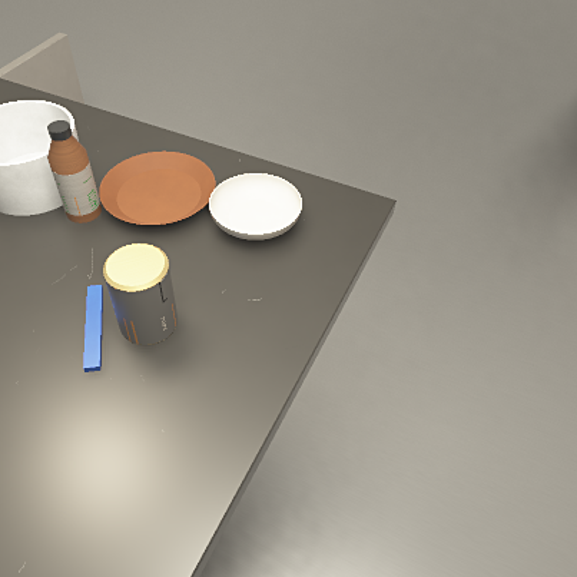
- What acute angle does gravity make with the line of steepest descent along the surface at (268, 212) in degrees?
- ~90°
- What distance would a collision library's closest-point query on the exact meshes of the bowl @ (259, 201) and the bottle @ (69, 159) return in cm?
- ~16.9 centimeters
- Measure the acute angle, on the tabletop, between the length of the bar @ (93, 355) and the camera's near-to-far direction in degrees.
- ~14°
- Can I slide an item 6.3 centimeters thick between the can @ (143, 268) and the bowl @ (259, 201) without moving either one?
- Yep
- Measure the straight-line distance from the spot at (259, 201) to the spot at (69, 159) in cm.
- ~28.3 centimeters
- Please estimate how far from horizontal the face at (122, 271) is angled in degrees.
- ~0°
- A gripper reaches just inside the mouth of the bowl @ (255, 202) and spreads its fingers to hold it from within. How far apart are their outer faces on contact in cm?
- ~13.2 centimeters
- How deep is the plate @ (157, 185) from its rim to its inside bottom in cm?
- ~1.8 centimeters
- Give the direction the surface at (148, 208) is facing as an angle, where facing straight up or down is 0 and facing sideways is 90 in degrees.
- ~0°
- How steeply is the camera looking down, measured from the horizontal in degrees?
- ~49°
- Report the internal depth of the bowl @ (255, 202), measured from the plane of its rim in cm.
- ~3.0 centimeters
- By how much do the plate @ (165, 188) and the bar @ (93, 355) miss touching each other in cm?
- ~11.0 centimeters
